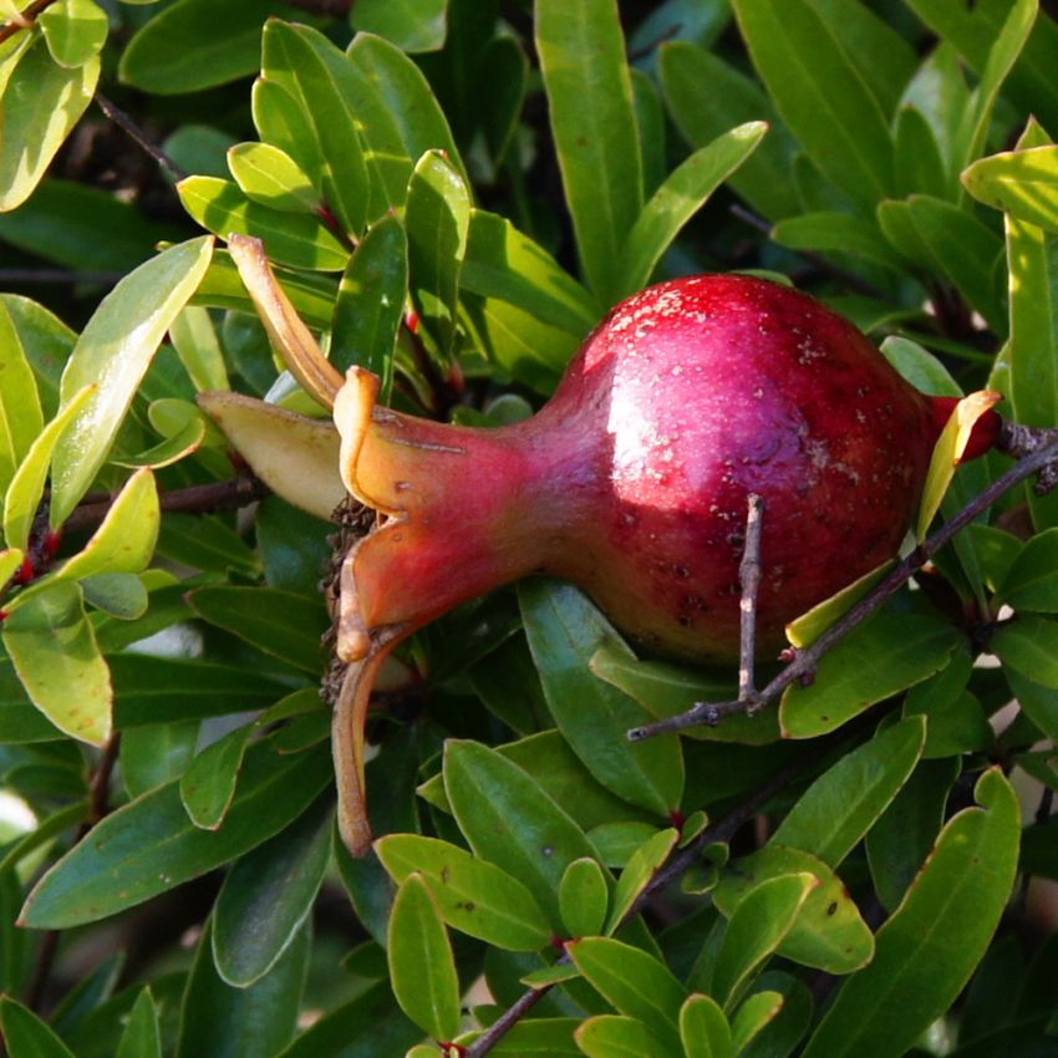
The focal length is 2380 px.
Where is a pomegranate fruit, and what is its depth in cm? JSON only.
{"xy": [637, 482], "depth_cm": 29.9}
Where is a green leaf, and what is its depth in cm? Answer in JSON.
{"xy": [172, 842], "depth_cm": 33.1}
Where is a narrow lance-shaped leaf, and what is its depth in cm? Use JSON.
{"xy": [120, 364], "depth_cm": 30.0}
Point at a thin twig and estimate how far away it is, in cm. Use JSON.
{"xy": [748, 603], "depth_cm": 28.4}
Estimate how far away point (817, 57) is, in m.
0.376
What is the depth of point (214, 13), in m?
0.387
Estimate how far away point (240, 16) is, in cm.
38.8
